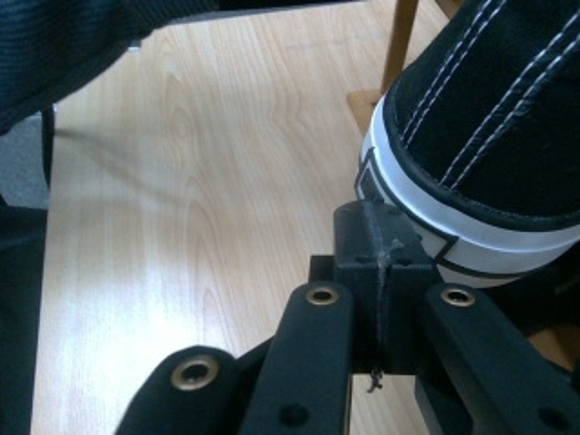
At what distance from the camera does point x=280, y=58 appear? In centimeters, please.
It's 47.5 cm away.

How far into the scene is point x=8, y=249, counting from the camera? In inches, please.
15.3 in.

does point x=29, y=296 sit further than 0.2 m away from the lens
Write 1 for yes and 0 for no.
1

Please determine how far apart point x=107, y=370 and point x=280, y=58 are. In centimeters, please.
Approximately 37.0 cm.

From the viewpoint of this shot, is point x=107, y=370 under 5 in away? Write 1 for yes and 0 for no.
0

